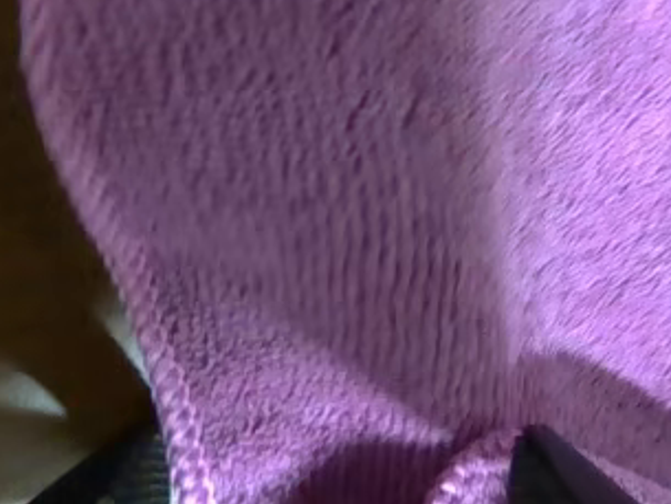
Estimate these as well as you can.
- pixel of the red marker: no red marker in this image
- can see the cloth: true
